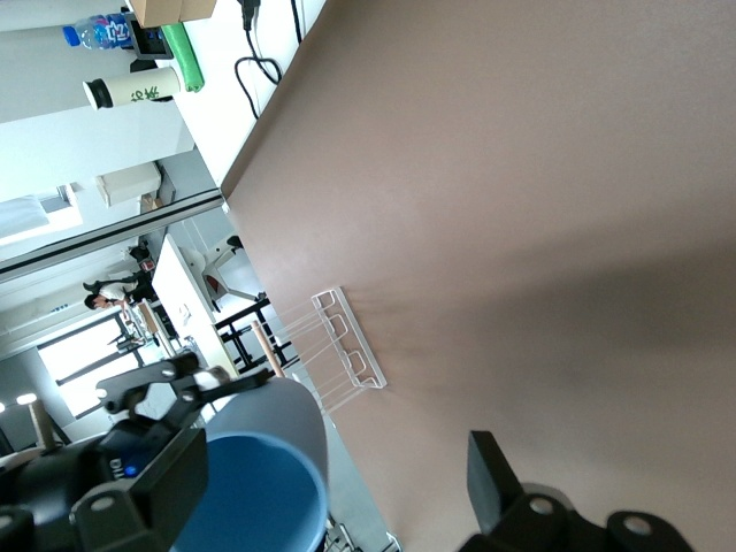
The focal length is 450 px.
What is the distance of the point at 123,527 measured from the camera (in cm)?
9.7

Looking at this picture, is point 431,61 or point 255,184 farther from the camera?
point 255,184

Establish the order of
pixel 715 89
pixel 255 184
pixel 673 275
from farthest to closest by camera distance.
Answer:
1. pixel 255 184
2. pixel 673 275
3. pixel 715 89

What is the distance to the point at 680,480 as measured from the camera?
1.502 ft

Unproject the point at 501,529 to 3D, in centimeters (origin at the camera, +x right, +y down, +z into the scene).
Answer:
(2.9, 5.5, 9.6)

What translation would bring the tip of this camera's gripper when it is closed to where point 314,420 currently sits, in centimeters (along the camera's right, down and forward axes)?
(-2.6, 3.4, 13.0)

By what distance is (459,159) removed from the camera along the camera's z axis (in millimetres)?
508

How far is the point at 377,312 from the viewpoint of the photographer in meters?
0.802

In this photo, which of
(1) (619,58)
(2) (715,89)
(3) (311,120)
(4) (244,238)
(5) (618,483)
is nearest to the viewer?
(2) (715,89)

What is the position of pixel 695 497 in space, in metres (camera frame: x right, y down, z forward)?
(0.332, 0.225, 0.452)

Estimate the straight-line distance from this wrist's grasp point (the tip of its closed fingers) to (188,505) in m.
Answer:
0.055

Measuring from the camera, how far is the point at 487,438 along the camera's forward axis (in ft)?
0.459

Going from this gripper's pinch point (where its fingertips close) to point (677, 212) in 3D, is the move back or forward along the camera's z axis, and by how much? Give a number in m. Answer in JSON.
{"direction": "forward", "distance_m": 0.192}

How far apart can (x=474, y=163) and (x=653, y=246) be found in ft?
0.652

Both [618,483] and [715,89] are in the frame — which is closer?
[715,89]

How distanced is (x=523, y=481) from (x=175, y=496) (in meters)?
0.665

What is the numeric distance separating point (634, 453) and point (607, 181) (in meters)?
0.308

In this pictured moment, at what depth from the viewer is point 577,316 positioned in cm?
47.2

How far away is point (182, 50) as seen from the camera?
93.8cm

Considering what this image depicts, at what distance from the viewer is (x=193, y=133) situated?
1.159 m

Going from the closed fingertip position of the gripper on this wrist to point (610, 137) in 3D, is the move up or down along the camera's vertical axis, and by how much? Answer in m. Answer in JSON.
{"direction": "up", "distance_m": 0.178}

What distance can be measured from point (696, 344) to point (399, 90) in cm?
40.8

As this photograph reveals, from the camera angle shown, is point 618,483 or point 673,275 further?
point 618,483

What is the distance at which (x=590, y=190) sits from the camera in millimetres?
405

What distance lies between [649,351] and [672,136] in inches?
7.99

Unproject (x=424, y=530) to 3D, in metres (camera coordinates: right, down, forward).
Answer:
(0.132, 0.619, 1.081)

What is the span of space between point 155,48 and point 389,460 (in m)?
1.110
